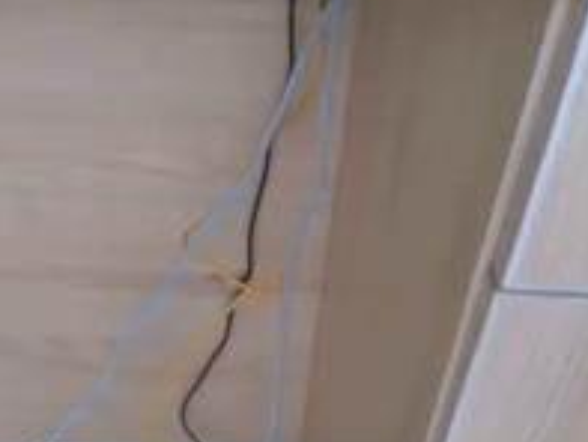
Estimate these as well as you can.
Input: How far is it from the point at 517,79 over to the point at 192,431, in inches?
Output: 37
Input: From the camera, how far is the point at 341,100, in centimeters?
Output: 86
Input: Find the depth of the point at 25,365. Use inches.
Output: 45
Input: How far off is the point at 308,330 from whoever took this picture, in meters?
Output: 1.08
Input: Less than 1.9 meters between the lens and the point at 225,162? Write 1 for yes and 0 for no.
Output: 1
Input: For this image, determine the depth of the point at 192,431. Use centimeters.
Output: 121
